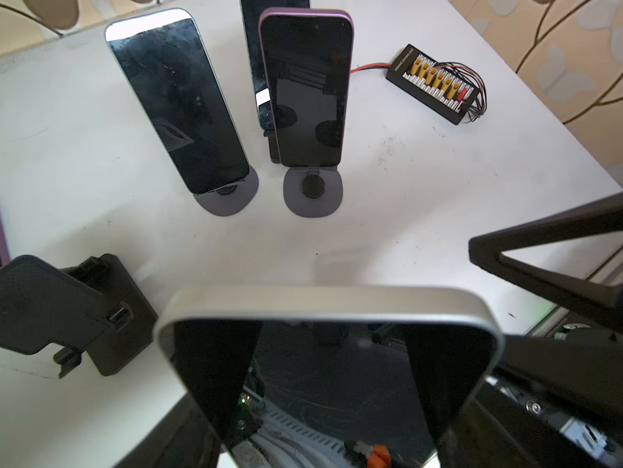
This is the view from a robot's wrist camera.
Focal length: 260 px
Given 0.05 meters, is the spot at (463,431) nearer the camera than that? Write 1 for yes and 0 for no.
0
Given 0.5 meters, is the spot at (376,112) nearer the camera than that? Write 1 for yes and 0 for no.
1
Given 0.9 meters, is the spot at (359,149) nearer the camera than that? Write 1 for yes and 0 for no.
1
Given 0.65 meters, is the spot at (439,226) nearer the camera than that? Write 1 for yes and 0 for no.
1
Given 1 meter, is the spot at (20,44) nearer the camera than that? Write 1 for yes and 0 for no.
1
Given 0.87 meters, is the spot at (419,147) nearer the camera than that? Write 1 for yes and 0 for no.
1
